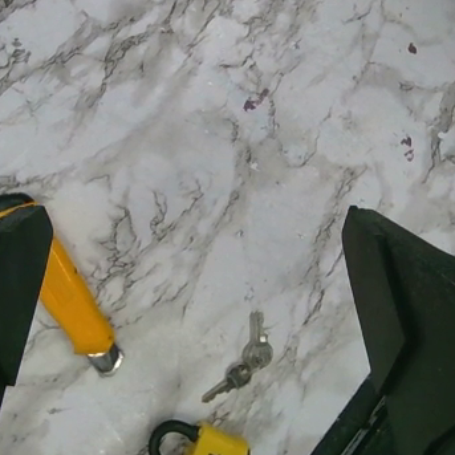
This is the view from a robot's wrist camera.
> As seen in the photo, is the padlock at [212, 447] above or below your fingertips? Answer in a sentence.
In the photo, the padlock at [212, 447] is below the fingertips.
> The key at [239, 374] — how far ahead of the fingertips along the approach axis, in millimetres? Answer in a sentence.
In the gripper's forward direction, the gap from the tips to the key at [239, 374] measures 38 millimetres.
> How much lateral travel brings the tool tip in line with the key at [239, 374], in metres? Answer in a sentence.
With respect to the gripper tips, the lateral displacement of the key at [239, 374] is 0.021 metres right.
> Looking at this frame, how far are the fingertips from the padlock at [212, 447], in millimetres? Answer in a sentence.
The padlock at [212, 447] lies roughly 264 millimetres from the fingertips.
